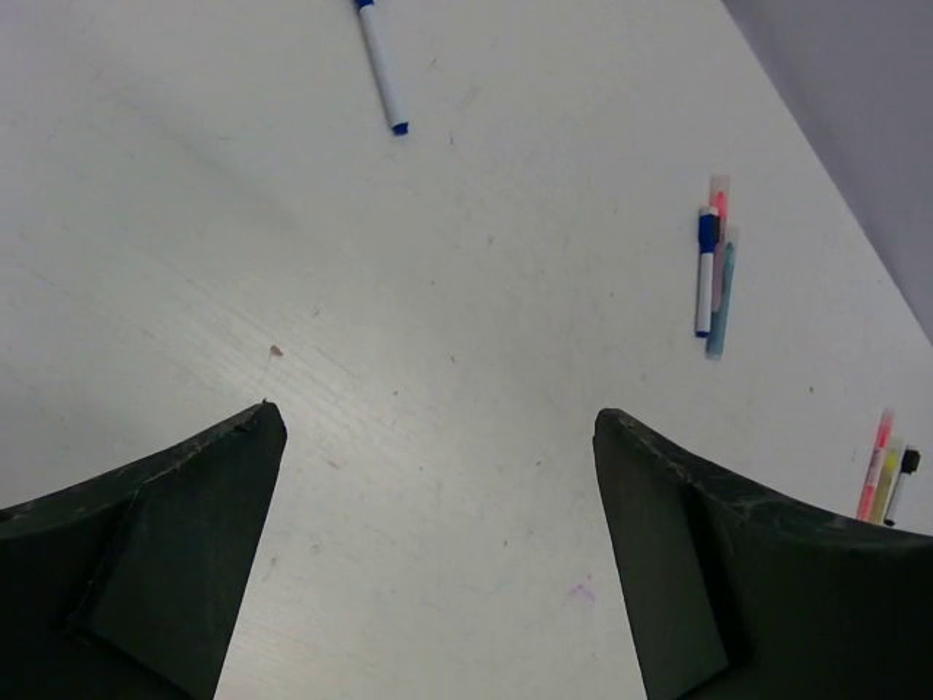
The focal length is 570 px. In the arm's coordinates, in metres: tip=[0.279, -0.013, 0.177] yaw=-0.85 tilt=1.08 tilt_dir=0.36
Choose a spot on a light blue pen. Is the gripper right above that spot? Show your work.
Light blue pen: pixel (720, 317)
Going straight down, the gripper lands at: (261, 410)
Error right in the image ~ 0.372 m
Error up in the image ~ 0.078 m
Image right, in the arm's axes = (cos(yaw), sin(yaw)) = (cos(-0.85), sin(-0.85)) = (0.660, -0.751)
Image up, in the arm's axes = (-sin(yaw), cos(yaw)) = (0.751, 0.660)
Move = error right * image right + error up * image up = 0.372 * (0.660, -0.751) + 0.078 * (0.751, 0.660) = (0.304, -0.228) m
Goal = tip + move = (0.279, -0.013) + (0.304, -0.228) = (0.583, -0.241) m
Length of the move = sqrt(0.304**2 + (-0.228)**2) = 0.380 m
Lined up (within 0.02 m)? 0.380 >= 0.02, so no
